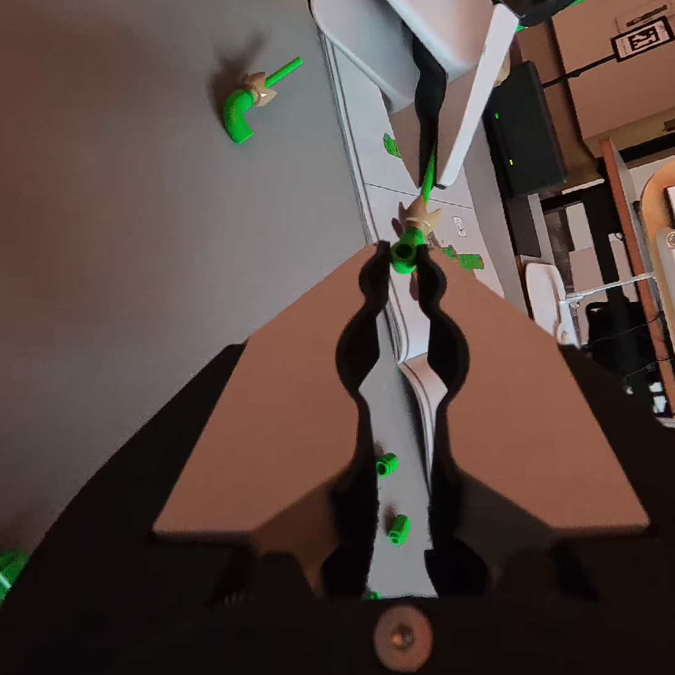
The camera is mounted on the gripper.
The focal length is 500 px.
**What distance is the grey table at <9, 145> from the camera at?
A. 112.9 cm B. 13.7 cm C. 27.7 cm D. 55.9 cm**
B

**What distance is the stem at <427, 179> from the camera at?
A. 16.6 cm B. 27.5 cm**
A

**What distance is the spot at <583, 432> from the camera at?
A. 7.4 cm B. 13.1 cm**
A

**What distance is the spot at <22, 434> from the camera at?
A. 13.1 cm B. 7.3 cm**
A

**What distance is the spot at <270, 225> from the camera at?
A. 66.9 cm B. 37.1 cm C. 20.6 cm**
C

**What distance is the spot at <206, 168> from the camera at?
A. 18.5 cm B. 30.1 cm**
A

